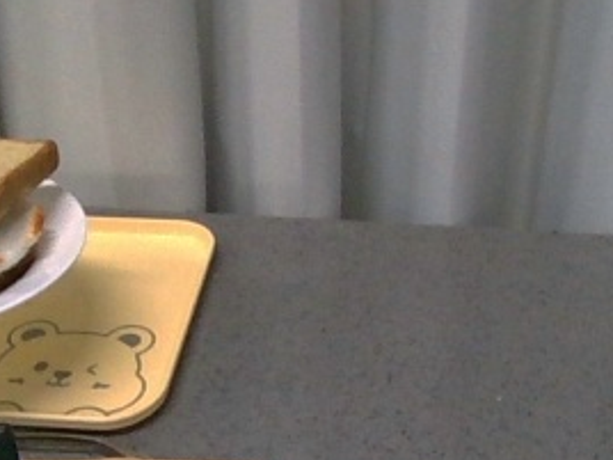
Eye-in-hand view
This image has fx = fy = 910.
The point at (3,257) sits 509 mm from the camera.
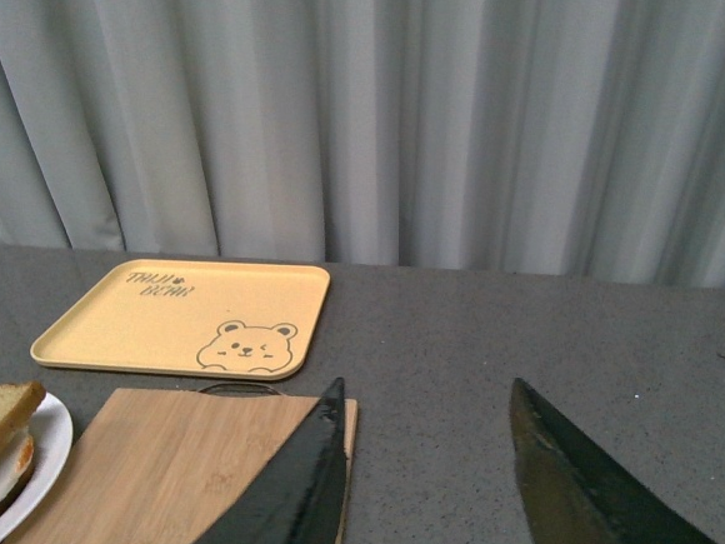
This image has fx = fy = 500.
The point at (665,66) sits 585 mm from the camera.
